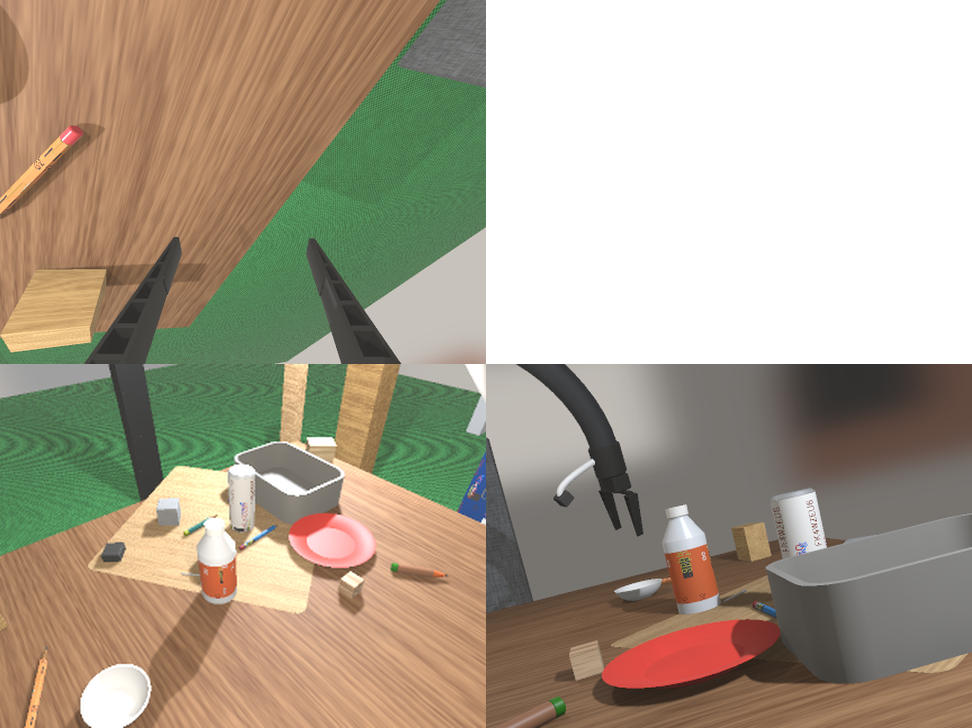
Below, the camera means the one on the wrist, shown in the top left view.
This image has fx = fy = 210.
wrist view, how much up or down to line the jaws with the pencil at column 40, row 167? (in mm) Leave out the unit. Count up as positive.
34
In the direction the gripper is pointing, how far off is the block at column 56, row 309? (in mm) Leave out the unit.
34
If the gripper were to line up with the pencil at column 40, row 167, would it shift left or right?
left
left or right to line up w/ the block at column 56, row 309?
left
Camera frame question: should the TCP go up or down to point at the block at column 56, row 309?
down
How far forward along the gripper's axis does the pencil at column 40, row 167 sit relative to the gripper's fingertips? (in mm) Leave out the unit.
57
